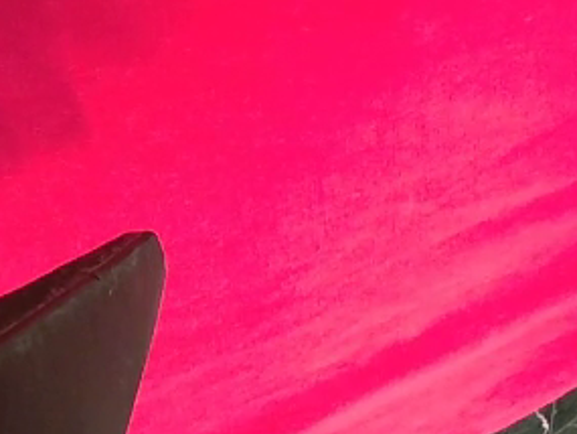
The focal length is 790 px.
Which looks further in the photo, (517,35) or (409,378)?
(409,378)

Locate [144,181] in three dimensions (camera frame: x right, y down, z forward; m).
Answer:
(-0.032, -0.008, 0.182)

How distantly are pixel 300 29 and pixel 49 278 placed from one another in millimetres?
82

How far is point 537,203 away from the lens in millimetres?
239

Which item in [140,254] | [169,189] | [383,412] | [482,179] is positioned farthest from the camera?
[383,412]

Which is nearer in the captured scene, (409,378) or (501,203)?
(501,203)

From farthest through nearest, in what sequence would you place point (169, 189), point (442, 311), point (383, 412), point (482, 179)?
point (383, 412)
point (442, 311)
point (482, 179)
point (169, 189)

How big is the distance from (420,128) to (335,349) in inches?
3.03

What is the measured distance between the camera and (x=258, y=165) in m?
0.191

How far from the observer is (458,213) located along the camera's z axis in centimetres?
22.8

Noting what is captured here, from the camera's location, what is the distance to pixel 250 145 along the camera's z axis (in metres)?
0.187

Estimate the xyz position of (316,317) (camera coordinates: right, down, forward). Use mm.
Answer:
(9, 28, 231)

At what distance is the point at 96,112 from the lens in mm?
168

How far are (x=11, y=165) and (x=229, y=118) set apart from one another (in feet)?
0.151

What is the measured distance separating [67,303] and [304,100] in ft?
0.292

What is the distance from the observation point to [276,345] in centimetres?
23.1

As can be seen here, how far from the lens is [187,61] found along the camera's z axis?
0.553 feet

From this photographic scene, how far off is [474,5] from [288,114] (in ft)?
0.174

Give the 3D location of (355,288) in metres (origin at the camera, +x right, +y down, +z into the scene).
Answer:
(0.020, 0.021, 0.230)

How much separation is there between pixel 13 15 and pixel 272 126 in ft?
0.200

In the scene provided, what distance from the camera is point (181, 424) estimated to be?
23.5cm

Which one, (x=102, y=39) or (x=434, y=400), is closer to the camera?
(x=102, y=39)

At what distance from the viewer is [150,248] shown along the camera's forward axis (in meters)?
0.148
